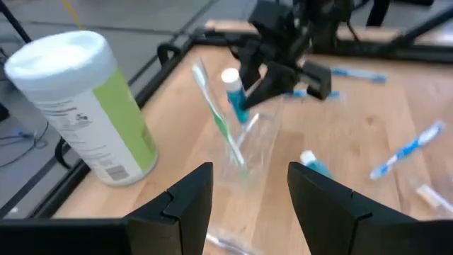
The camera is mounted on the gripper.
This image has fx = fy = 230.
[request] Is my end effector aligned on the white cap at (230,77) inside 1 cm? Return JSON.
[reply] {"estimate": false}
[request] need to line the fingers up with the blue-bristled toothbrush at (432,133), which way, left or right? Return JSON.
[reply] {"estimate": "right"}
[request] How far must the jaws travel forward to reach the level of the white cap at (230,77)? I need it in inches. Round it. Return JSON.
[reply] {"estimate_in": 8}
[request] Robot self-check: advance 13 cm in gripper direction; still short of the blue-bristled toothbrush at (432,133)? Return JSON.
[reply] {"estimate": true}
